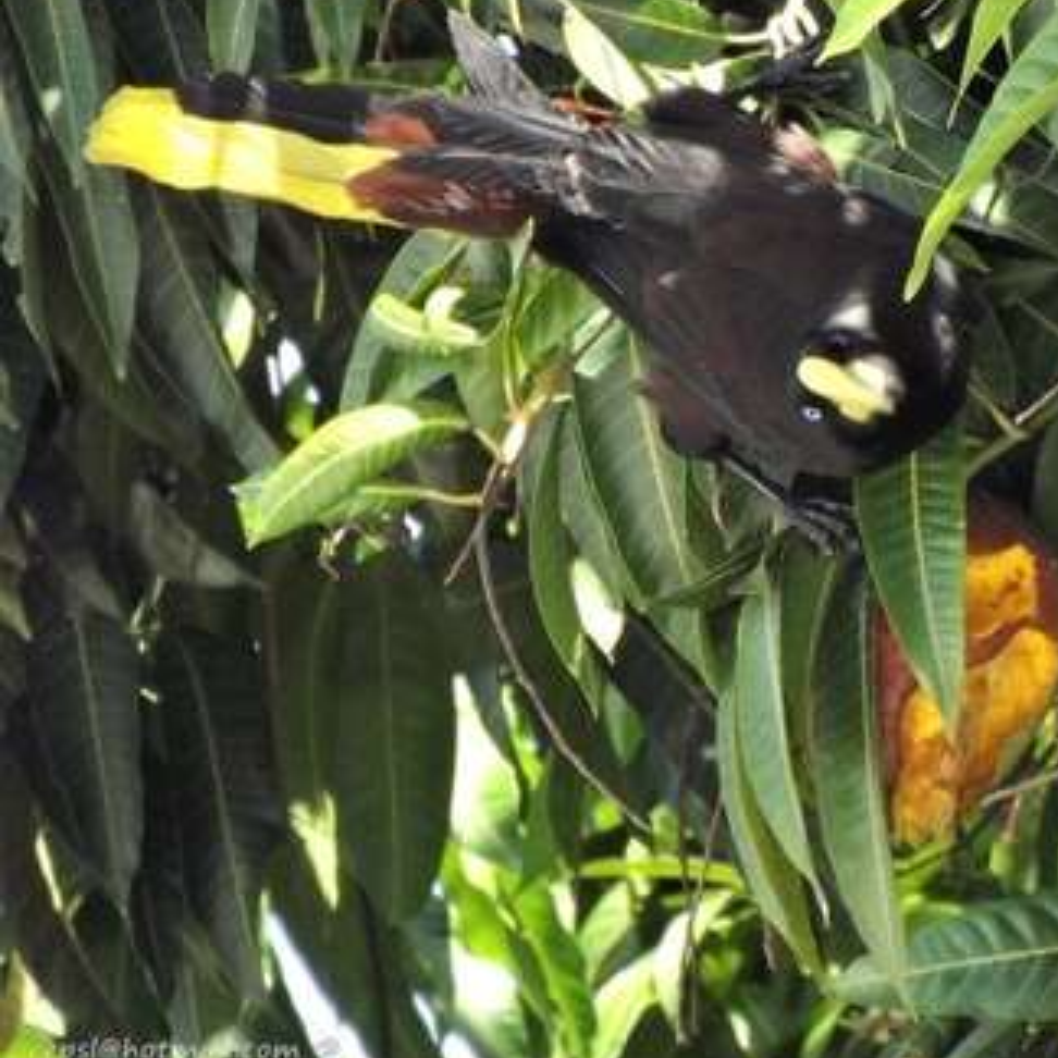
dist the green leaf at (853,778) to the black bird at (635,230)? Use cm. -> Approximately 26.2 centimetres.
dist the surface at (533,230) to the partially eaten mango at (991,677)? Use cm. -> Approximately 28.6 centimetres.
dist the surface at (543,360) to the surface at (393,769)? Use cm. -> Approximately 35.3 centimetres.
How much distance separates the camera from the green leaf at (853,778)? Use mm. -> Around 2199 millimetres.
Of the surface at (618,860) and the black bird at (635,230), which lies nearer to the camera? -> the black bird at (635,230)
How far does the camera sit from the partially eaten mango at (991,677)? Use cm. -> Somewhere near 218.4 centimetres.
